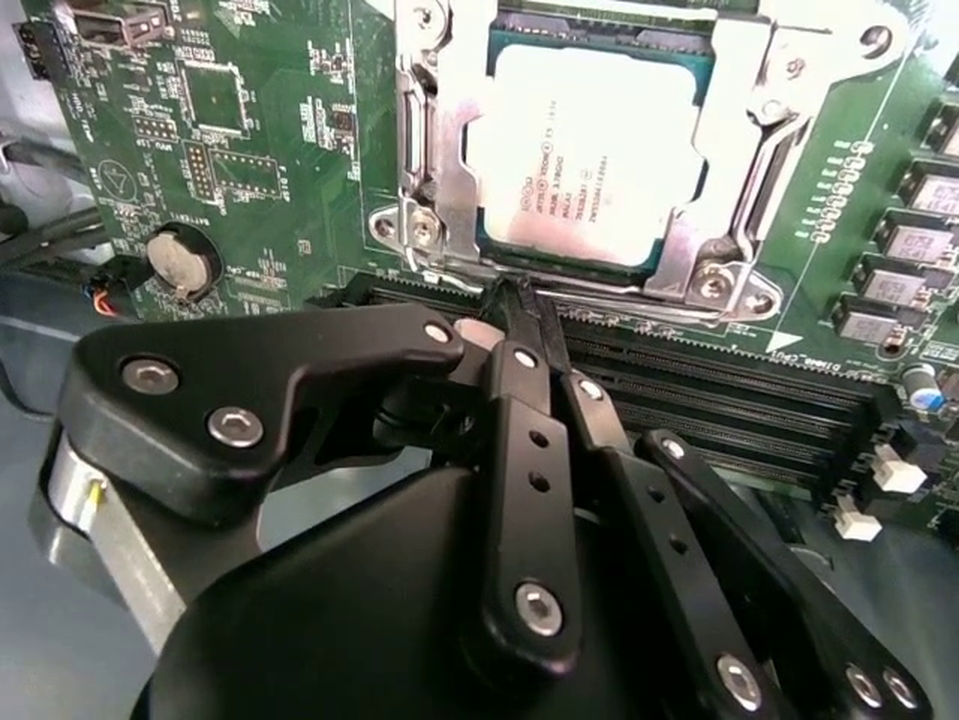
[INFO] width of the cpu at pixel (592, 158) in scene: 4.6 cm
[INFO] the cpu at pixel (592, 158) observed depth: 12.4 cm
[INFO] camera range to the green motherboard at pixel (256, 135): 15.2 cm
